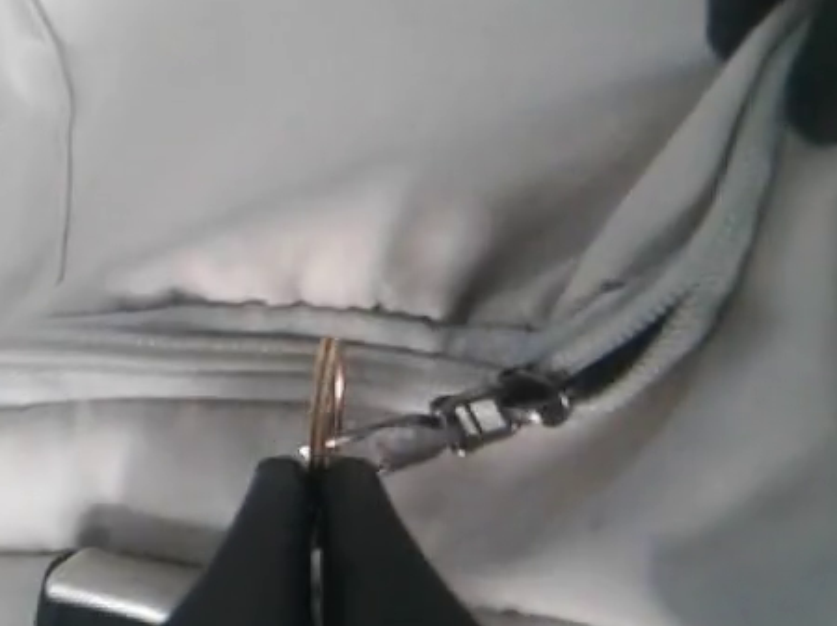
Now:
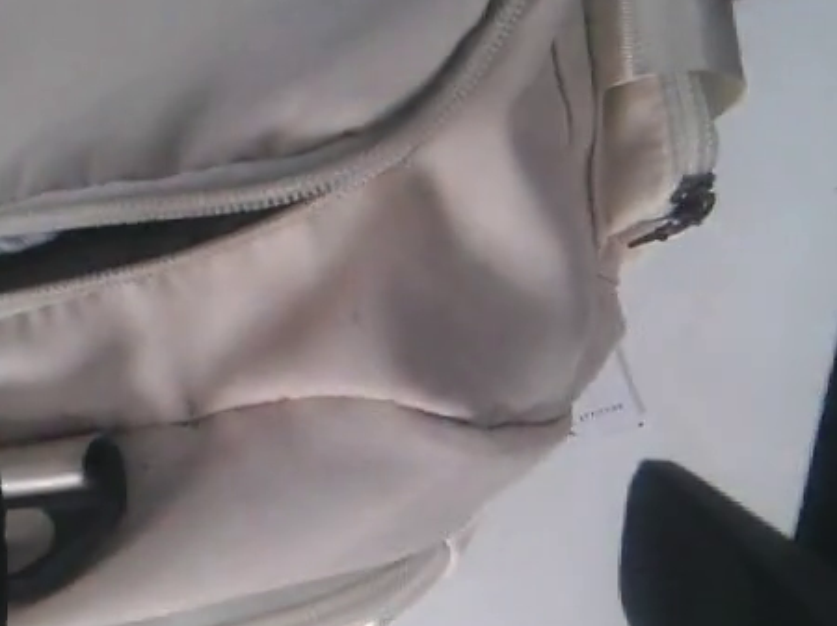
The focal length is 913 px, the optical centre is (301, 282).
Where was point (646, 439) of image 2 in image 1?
out of view
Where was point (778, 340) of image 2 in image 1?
out of view
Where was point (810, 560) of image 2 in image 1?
on the gripper
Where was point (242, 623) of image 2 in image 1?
out of view
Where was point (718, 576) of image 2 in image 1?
on the gripper
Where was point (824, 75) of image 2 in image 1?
out of view
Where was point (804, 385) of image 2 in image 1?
out of view
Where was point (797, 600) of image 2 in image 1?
on the gripper
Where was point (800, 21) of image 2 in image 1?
out of view
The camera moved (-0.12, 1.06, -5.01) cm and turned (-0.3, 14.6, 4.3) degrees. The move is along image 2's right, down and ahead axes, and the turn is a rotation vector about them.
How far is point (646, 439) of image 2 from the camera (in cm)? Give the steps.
Match in image 1: out of view, so can't triangulate
Depth ≈ 34.6 cm
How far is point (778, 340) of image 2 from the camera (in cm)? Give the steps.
Match in image 1: out of view, so can't triangulate
Depth ≈ 34.4 cm
